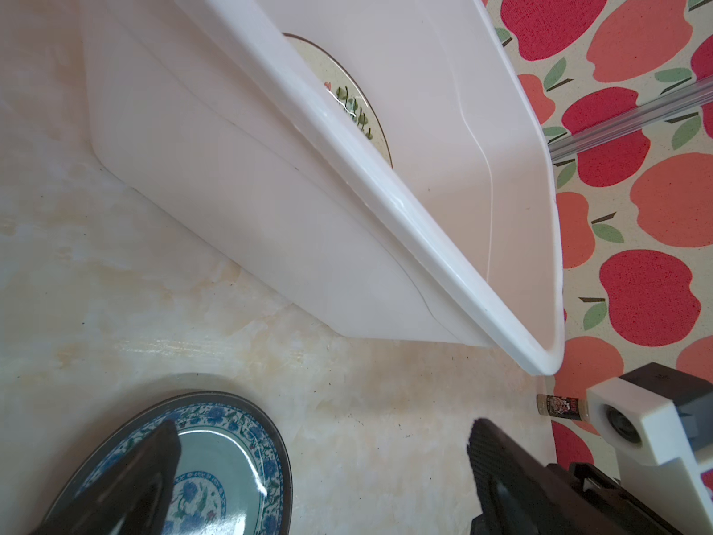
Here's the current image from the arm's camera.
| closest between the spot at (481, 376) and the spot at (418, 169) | The spot at (418, 169) |
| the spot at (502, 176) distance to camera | 0.312 metres |
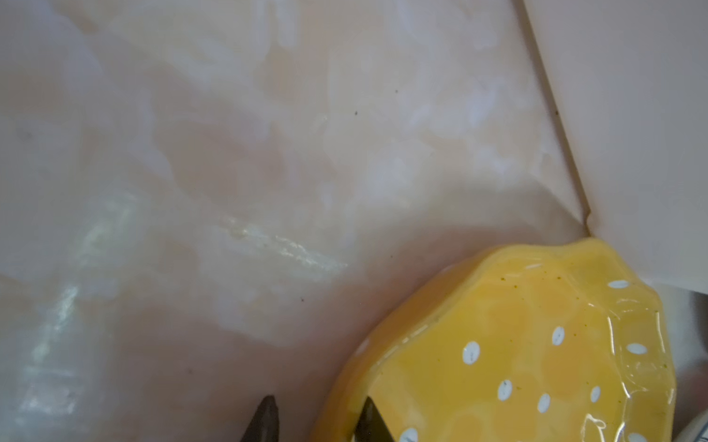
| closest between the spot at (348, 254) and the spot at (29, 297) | The spot at (29, 297) |
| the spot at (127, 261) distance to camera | 0.072 metres |
